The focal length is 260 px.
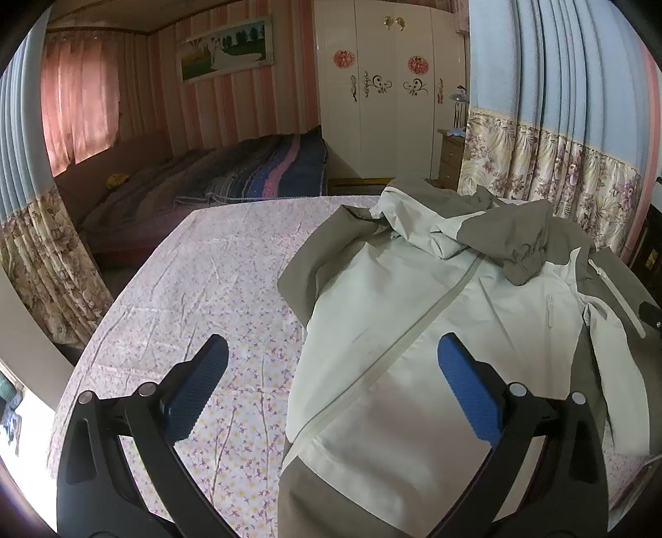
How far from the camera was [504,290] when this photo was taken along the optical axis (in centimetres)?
28.3

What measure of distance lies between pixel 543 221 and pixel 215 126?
11.694 ft

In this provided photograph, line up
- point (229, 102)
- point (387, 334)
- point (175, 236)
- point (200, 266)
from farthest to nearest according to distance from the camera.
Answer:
point (229, 102) → point (175, 236) → point (200, 266) → point (387, 334)

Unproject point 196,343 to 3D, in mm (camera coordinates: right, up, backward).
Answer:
(-164, -96, -269)

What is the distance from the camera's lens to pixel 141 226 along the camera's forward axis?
1.370 m

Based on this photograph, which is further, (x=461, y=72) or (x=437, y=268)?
(x=461, y=72)

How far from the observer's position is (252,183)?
136.5 centimetres

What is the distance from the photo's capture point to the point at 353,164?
8.522ft

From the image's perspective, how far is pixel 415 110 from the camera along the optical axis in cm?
222.2

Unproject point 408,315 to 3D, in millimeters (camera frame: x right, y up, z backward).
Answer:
(70, -46, -223)

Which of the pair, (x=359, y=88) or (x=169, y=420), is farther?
(x=359, y=88)

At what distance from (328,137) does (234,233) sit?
2.325 m

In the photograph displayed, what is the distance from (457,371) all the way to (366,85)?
273.2 cm

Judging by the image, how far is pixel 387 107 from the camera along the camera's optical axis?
87.36 inches

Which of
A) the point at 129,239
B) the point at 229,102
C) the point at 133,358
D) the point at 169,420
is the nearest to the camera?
the point at 169,420

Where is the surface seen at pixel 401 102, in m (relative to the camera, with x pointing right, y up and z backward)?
(0.721, 1.673, -2.178)

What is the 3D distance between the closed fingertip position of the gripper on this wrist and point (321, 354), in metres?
0.076

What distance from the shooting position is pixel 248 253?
1.384 ft

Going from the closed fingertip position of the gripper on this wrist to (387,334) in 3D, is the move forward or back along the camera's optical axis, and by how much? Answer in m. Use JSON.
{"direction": "forward", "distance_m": 0.073}

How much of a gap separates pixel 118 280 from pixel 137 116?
2.276 m

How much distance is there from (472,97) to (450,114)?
7.380ft

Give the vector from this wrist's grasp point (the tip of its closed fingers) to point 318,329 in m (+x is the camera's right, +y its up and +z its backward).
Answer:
(-0.011, -0.023, -0.092)

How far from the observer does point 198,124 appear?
271.2 centimetres

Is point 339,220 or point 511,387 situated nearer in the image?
point 511,387

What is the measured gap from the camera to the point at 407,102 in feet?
7.133

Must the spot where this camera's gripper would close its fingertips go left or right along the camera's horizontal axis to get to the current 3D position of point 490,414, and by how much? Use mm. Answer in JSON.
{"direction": "right", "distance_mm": 49}

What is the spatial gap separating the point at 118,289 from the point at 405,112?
3.062 meters
